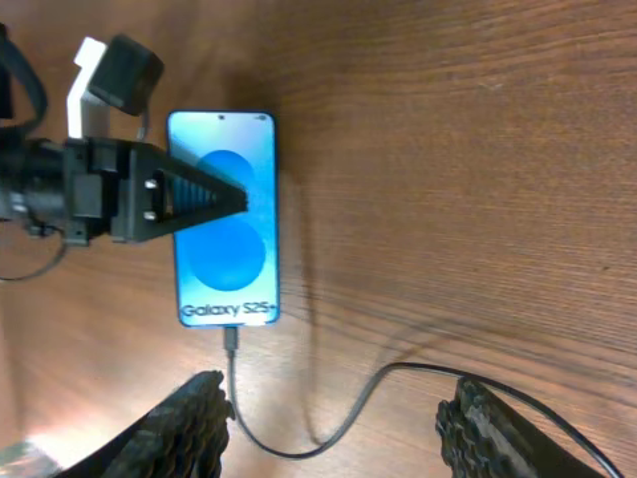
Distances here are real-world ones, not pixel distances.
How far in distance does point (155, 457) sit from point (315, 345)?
0.285m

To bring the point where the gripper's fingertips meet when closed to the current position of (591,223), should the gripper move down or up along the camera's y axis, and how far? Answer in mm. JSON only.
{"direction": "up", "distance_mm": 42}

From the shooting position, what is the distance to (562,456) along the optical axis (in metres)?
0.058

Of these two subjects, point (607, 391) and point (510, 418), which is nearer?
point (510, 418)

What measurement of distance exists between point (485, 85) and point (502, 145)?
35 millimetres

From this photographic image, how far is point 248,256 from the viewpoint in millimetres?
319

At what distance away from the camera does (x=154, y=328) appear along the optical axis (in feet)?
1.633

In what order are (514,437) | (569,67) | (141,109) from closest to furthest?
(514,437), (569,67), (141,109)

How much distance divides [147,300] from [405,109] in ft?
1.214

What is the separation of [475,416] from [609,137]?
0.186 m

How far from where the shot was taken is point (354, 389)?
1.069ft

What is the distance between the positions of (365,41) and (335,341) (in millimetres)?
214

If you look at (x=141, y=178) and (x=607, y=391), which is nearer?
(x=607, y=391)

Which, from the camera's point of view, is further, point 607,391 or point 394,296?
point 394,296

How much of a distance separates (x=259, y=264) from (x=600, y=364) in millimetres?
222

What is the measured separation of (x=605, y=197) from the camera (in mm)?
205

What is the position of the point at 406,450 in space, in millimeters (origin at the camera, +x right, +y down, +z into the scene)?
(63, 151, 304)

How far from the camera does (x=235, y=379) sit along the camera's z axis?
1.367 ft

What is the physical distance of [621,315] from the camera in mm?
208

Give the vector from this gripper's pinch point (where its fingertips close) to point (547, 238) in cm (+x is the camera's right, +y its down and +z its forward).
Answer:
(11.9, -3.5, 13.0)

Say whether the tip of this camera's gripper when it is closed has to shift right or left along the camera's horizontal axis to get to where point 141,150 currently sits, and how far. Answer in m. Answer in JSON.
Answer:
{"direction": "left", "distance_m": 0.113}

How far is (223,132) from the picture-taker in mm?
306

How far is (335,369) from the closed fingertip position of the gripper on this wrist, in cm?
25.0

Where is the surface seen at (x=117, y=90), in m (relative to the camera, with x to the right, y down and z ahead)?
(-0.125, -0.093, 0.274)

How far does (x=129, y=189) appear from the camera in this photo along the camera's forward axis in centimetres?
27.3

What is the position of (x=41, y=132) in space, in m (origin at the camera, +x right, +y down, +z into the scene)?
(-0.384, -0.149, 0.615)

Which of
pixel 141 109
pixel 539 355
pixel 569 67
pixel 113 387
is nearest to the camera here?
pixel 569 67
